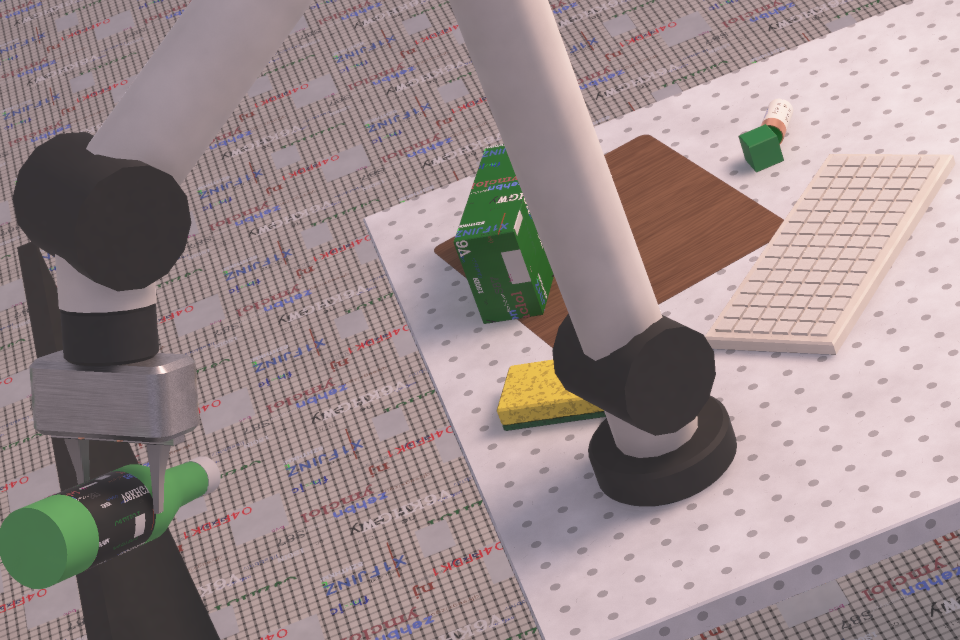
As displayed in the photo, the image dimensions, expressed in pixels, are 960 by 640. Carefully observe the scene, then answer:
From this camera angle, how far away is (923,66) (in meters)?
2.833

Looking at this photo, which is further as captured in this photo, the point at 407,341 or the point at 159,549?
the point at 407,341

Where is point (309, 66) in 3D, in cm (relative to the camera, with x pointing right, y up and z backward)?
(-32.5, 48.3, -535.0)

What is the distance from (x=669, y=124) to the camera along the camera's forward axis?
2.895 m

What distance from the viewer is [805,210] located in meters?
2.643

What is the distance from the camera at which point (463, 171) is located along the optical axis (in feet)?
15.804

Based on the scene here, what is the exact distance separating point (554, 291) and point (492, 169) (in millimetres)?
137

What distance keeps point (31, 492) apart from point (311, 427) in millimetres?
465

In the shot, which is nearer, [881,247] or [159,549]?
[881,247]

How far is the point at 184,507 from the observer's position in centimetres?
421.5

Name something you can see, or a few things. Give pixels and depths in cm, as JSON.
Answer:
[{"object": "keyboard", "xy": [830, 254], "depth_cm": 256.5}, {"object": "box", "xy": [502, 244], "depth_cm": 262.4}]

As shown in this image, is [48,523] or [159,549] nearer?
[48,523]

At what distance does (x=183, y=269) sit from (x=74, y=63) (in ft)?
3.341

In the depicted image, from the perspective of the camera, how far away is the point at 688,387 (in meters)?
2.322

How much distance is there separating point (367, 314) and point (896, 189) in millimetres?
1980

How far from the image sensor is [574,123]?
2.195 m

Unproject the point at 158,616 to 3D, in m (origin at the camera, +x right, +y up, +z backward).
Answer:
(-0.302, -0.278, -2.633)

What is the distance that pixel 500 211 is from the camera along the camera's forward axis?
265.2cm
